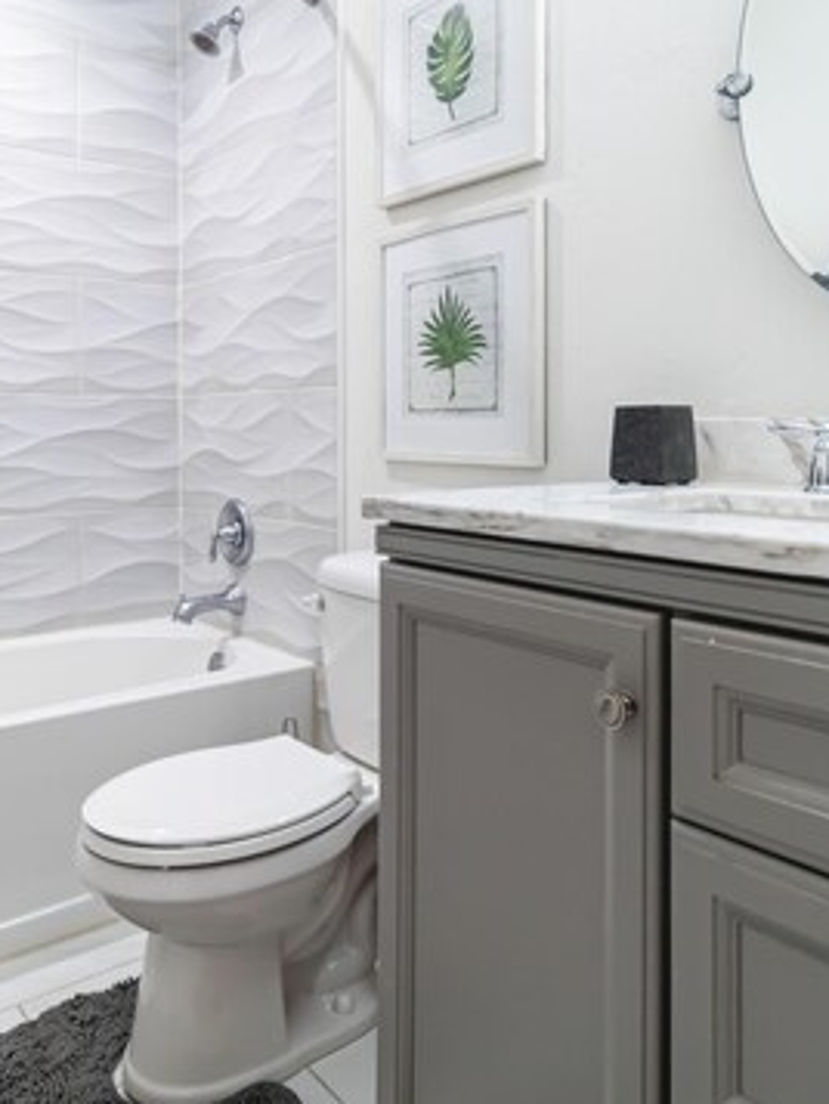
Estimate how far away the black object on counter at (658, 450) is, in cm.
128.9
